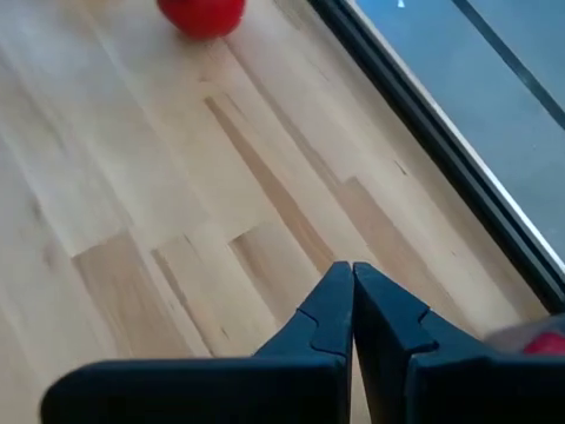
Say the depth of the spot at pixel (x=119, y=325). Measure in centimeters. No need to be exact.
25
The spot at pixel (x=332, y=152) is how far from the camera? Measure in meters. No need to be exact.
0.31
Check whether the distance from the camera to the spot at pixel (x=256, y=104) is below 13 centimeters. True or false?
False
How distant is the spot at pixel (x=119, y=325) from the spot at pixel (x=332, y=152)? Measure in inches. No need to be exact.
8
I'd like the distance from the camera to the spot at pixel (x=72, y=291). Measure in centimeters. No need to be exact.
26
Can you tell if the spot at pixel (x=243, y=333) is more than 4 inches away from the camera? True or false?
True
